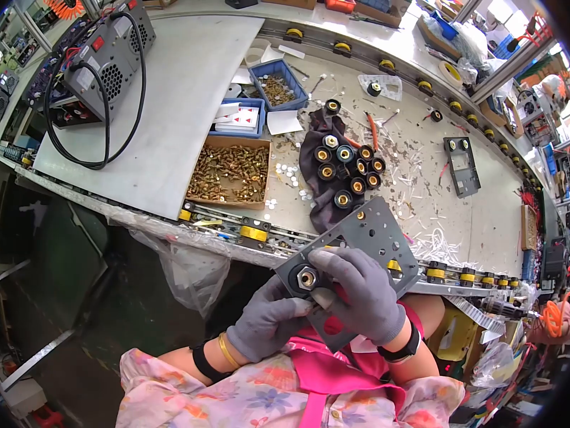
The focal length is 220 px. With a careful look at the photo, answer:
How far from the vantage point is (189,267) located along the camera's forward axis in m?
0.507

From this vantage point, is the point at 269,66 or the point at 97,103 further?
the point at 269,66

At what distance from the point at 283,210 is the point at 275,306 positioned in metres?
0.233

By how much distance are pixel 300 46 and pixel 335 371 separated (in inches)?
28.96

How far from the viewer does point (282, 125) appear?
462 millimetres

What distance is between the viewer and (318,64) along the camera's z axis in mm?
510

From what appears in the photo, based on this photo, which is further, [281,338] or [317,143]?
[317,143]

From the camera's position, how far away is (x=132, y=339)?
797 millimetres

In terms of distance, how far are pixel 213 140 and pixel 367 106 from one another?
0.404 meters

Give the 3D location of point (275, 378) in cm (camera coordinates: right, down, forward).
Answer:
(-0.8, 19.8, 20.9)

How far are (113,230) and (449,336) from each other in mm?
1471

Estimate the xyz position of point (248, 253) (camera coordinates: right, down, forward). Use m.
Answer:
(-0.057, 0.062, 0.338)

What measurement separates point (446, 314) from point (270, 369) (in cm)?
53.0

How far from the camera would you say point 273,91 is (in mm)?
468

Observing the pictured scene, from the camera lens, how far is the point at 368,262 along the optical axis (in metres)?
0.231

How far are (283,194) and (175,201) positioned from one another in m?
0.212

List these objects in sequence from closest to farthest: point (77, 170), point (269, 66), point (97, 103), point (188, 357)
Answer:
point (188, 357) < point (97, 103) < point (77, 170) < point (269, 66)

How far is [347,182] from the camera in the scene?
44.0cm

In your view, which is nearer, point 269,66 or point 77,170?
point 77,170

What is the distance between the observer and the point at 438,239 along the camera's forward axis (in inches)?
18.58

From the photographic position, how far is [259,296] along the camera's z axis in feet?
0.882

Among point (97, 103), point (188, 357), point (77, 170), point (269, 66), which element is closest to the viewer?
point (188, 357)

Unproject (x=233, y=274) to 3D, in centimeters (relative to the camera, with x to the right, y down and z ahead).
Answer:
(-12.9, 15.4, 53.5)
